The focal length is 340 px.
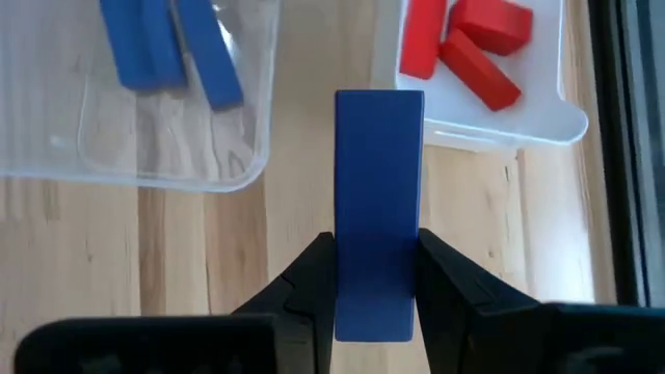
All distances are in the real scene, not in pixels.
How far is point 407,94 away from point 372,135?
1.5 centimetres

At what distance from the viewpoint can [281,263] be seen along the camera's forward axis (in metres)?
0.254

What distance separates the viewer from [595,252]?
1.038 feet

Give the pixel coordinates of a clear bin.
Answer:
(156,165)

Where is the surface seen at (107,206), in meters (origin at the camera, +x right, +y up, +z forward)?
(-0.160, -0.012, 0.230)

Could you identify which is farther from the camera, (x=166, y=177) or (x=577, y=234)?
(x=577, y=234)

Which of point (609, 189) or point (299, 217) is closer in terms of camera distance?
point (299, 217)

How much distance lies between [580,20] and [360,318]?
38.4 cm

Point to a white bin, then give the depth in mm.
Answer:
[540, 118], 258 mm

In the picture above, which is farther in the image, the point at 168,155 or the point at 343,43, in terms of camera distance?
the point at 343,43

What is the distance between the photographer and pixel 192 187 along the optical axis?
0.797 ft

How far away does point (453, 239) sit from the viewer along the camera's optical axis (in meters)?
0.286

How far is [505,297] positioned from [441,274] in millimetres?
15

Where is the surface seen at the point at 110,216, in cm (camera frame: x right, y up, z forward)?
(-15.7, -2.0, 23.0)

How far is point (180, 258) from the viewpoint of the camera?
238mm

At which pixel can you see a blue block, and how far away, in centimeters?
(378,208), 9.6 centimeters

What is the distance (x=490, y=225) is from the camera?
0.965 ft

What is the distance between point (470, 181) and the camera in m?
0.292

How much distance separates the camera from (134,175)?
235 millimetres

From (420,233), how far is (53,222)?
0.247m
